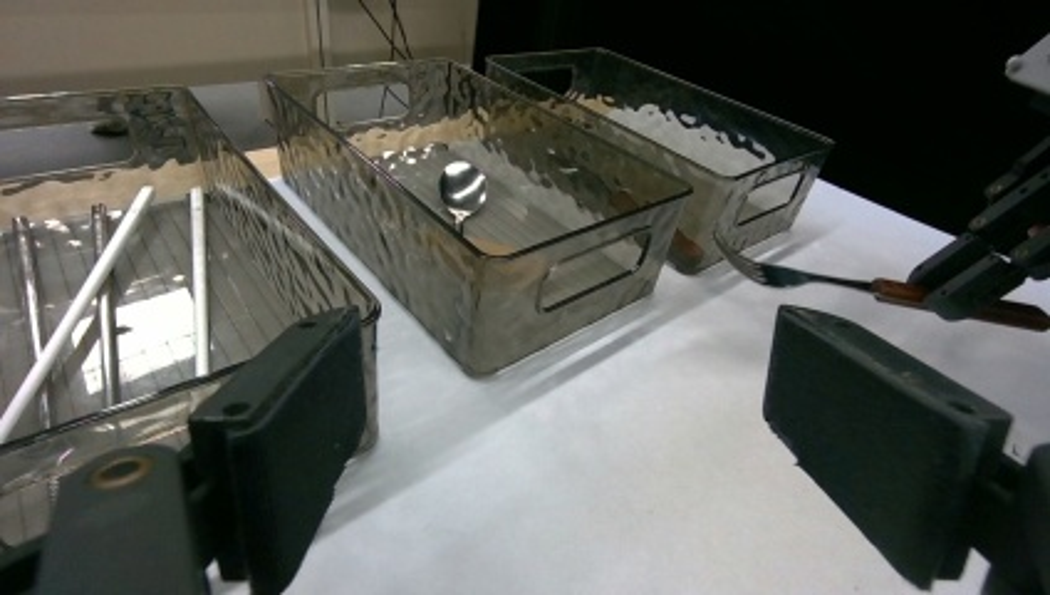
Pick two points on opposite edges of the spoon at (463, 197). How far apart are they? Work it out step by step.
True span ≈ 3.1 cm
Endpoints: (442, 197), (484, 197)
Span in pixels = 484 - 442 = 42 px
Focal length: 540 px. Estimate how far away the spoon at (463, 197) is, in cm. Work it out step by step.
Distance from the camera = focal length · true span / span in pixels = 540 · 3.1 / 42 = 39.9 cm
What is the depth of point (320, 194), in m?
0.353
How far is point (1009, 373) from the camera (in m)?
0.340
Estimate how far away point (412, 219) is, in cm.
26.6
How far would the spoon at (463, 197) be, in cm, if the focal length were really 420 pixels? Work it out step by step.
Distance from the camera = focal length · true span / span in pixels = 420 · 3.1 / 42 = 31.0 cm
